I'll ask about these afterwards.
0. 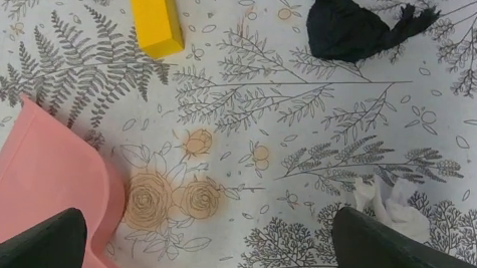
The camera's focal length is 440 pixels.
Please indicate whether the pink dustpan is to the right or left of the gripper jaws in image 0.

Left

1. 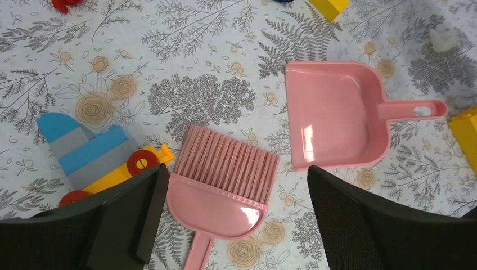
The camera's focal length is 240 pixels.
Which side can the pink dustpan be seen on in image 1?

Right

